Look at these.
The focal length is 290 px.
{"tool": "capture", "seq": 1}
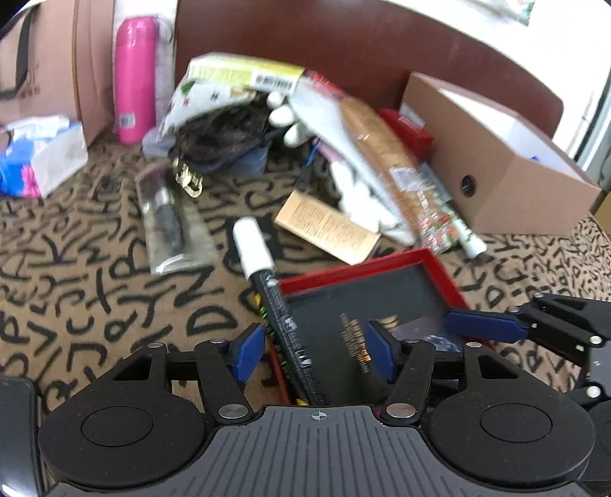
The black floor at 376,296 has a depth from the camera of 20.4 centimetres.
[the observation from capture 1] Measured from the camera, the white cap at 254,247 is 18.4 centimetres away.
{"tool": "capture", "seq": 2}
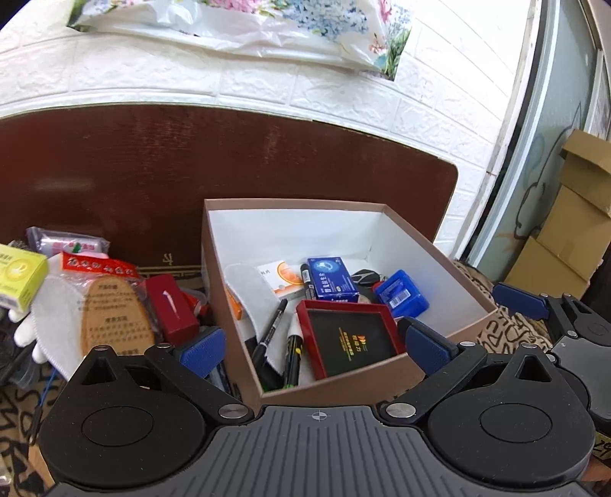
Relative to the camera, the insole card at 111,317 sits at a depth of 21.7 centimetres.
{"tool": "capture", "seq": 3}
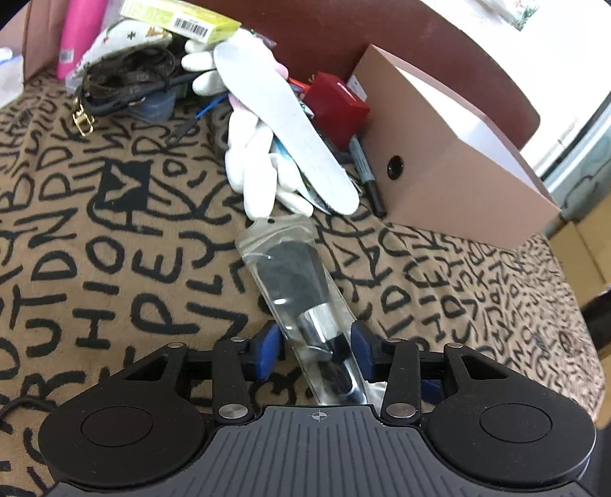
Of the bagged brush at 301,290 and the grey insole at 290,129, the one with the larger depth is the grey insole.
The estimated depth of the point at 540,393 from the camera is 5.4 centimetres.
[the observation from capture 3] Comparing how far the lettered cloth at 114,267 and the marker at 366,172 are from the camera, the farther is the marker.
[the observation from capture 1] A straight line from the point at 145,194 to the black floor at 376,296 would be 22.4 centimetres long.
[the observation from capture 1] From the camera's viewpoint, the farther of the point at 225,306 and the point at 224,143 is the point at 224,143.
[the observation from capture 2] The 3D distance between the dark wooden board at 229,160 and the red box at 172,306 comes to 19.4 centimetres.
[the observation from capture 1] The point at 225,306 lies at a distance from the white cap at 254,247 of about 4.7 centimetres.
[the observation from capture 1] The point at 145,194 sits 23.0 centimetres from the camera.
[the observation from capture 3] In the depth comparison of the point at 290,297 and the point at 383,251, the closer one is the point at 290,297.
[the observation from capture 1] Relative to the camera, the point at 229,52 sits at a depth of 32.7 centimetres.
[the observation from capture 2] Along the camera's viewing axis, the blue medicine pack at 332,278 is 41.5 centimetres out.
